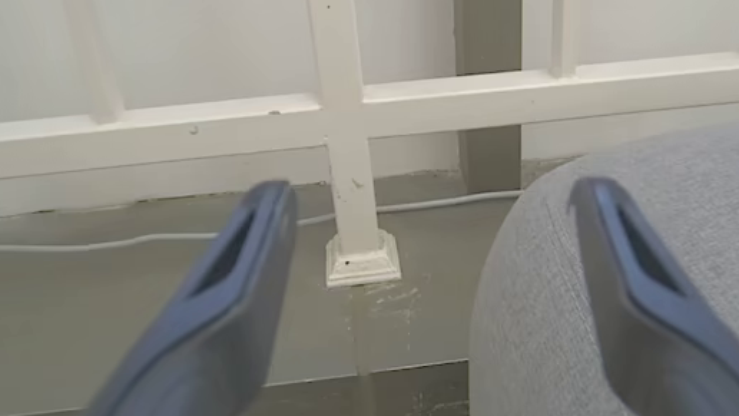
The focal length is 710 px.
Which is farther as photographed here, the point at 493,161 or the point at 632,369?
the point at 493,161

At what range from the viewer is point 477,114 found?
0.627 meters

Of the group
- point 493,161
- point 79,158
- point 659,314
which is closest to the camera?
point 659,314

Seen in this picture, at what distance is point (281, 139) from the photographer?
0.627 metres

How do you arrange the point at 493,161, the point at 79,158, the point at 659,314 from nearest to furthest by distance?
1. the point at 659,314
2. the point at 79,158
3. the point at 493,161

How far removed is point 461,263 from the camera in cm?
71.1

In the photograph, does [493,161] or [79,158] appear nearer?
[79,158]

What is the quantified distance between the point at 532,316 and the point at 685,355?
233 mm

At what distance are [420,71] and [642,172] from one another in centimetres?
59.7

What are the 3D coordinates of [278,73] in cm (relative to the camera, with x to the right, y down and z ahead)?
(-11.2, -16.6, 86.6)

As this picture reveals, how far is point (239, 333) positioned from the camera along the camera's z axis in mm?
88

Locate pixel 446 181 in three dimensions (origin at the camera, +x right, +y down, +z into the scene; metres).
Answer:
(0.098, -0.034, 0.885)

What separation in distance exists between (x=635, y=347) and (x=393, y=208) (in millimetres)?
723

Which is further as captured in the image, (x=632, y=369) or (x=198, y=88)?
(x=198, y=88)

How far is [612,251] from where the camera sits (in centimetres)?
9.3

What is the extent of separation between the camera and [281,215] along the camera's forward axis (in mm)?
102

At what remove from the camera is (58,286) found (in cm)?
75.2

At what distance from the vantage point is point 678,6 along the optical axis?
826 millimetres

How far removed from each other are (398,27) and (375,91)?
26.5 cm

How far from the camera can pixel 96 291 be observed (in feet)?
2.413

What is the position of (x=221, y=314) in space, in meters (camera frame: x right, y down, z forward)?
(-0.018, 0.013, 0.086)

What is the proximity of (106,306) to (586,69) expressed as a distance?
1.692ft

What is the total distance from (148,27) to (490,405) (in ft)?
2.160
